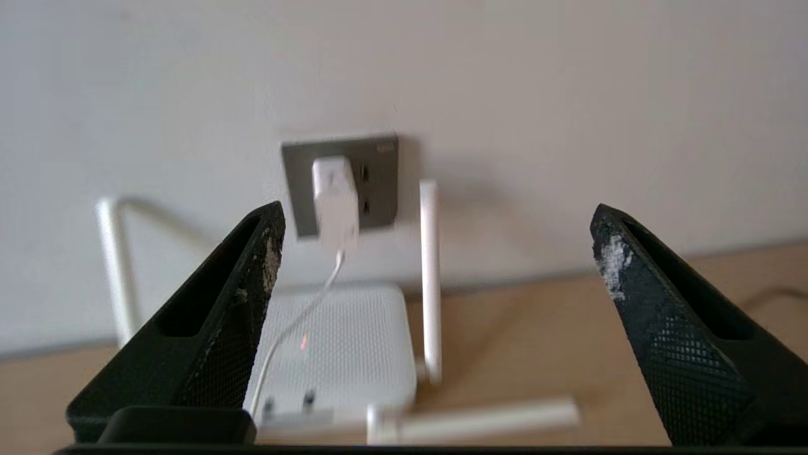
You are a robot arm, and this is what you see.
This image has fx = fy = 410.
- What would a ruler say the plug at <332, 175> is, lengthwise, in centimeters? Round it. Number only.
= 7
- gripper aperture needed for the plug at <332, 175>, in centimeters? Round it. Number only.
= 3
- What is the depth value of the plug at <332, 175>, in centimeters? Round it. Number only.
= 28
